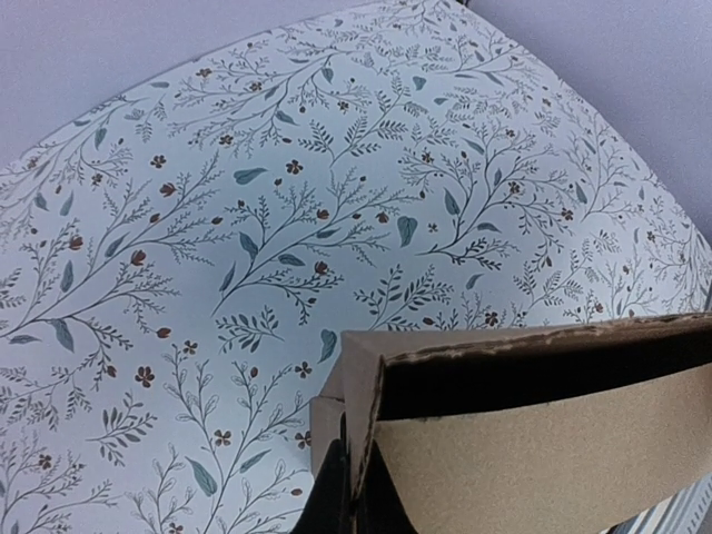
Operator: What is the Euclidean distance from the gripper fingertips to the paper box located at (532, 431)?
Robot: roughly 6.4cm
